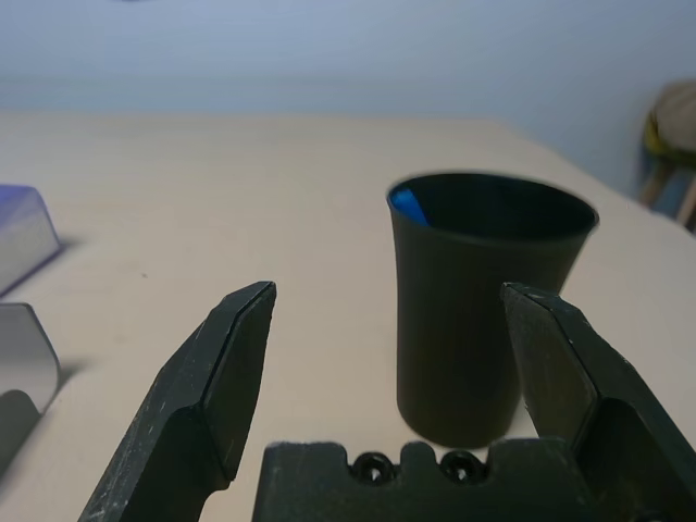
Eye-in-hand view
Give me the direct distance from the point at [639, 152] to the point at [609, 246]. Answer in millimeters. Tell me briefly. Approximately 1159 millimeters.
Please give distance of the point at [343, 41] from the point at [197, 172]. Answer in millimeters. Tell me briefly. Best guess: 635 millimeters.
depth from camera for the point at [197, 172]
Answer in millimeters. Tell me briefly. Around 592 millimeters.
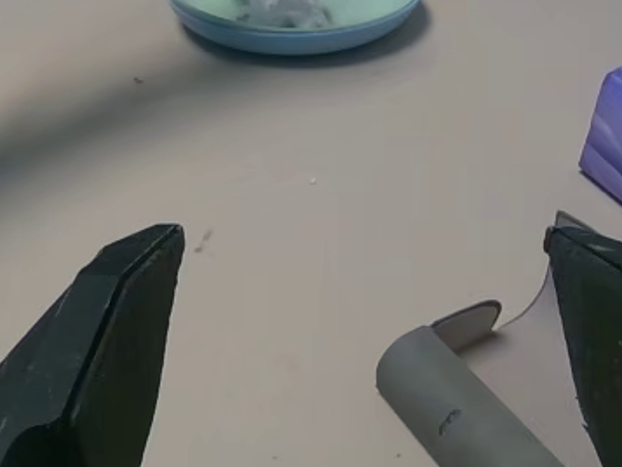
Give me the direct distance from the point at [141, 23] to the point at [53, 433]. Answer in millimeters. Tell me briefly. Approximately 452 millimeters.
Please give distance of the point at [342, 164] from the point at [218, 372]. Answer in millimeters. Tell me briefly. Best guess: 142 millimeters.
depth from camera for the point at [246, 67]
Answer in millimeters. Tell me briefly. Around 434 millimeters.
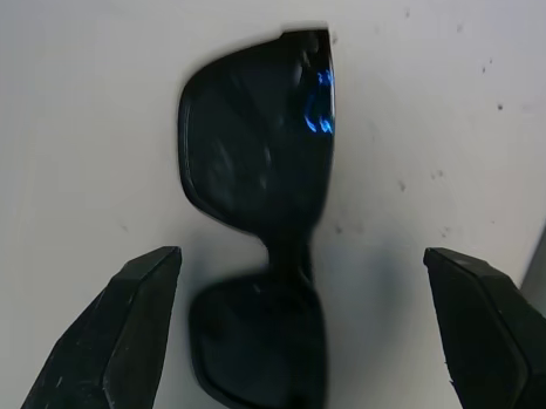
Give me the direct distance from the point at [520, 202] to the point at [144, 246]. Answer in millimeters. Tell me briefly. Approximately 140 millimeters.
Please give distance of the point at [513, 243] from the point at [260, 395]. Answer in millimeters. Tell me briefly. Best guess: 113 millimeters.
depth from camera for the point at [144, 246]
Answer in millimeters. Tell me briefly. Around 159 millimeters.
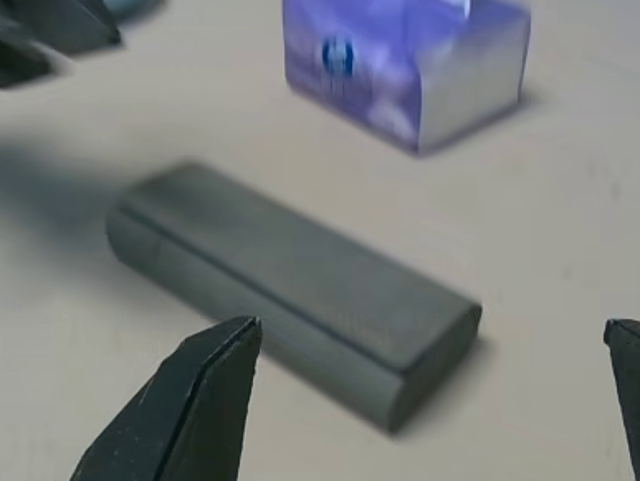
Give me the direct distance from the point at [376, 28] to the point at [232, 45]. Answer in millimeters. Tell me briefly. Approximately 153 millimeters.
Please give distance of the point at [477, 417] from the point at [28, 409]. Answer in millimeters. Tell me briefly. Best guess: 150 millimeters.
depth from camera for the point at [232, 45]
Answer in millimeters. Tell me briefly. Around 476 millimeters.
